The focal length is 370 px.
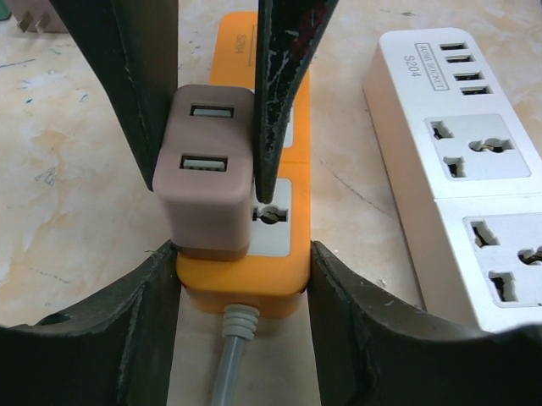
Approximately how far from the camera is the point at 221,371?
132mm

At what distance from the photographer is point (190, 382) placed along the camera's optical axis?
0.461 feet

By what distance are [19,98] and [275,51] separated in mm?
209

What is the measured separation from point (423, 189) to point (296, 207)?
0.177 feet

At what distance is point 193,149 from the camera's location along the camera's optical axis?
0.096m

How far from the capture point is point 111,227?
17.2 centimetres

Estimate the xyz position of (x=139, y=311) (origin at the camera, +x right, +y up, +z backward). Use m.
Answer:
(-0.031, -0.025, -0.083)

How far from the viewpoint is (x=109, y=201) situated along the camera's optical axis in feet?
0.584

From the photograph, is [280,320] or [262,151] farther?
[280,320]

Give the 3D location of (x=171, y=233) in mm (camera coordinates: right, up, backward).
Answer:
(-30, -9, -109)

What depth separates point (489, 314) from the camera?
12.3 cm

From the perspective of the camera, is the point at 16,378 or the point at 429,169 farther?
the point at 429,169

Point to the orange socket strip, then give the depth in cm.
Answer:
[242,283], 12.4 cm

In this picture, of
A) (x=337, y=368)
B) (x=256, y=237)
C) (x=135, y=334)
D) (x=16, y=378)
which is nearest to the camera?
(x=16, y=378)

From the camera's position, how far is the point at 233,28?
0.630ft

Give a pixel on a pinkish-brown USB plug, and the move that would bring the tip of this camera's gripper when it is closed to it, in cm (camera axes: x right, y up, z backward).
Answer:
(206, 169), offset (-0.6, 2.8, 5.3)

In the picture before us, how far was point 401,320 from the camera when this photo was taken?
0.076 m

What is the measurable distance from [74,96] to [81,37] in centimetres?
16.4

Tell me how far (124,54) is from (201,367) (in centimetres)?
11.9
